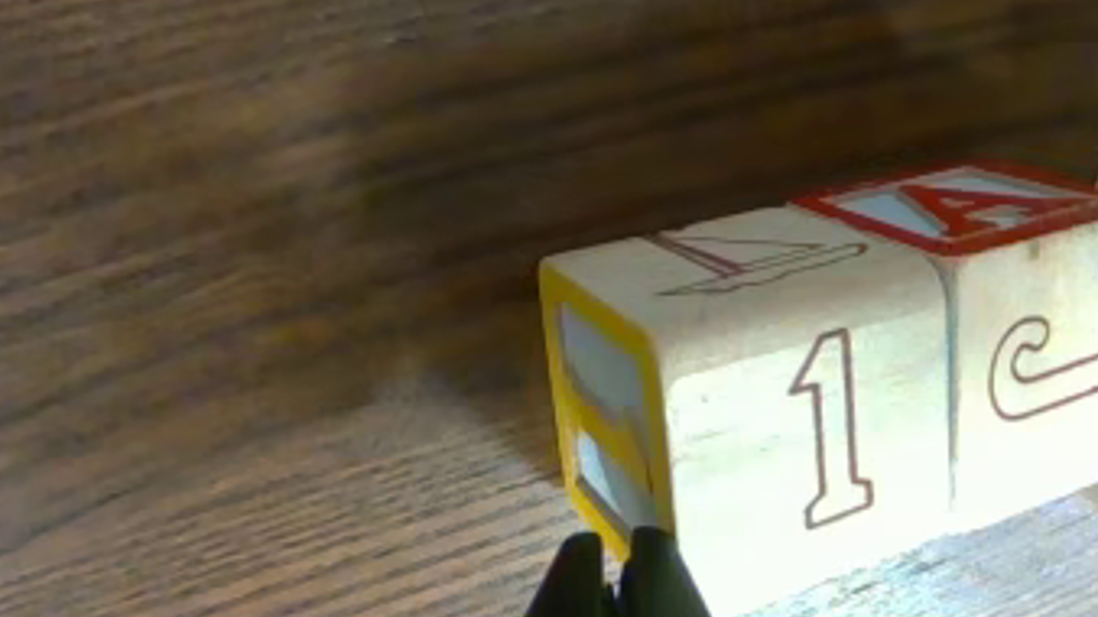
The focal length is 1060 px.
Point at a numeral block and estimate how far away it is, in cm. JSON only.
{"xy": [742, 329], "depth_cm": 9.2}
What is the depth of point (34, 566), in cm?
10.1
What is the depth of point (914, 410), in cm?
9.9
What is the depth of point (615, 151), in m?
0.117
